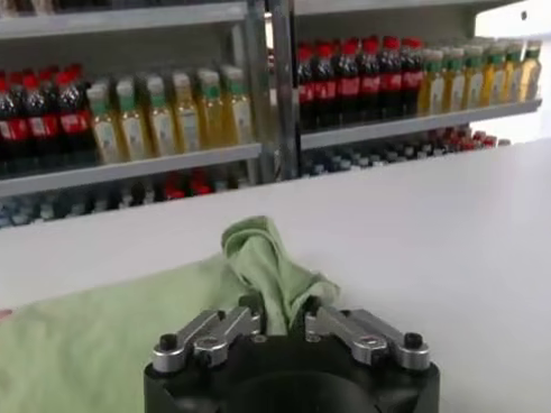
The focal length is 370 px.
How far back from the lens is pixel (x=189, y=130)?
99.3 centimetres.

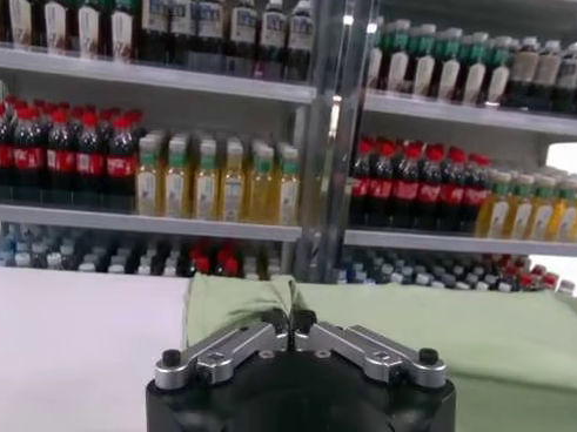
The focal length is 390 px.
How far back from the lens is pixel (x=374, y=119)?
135.2 centimetres.

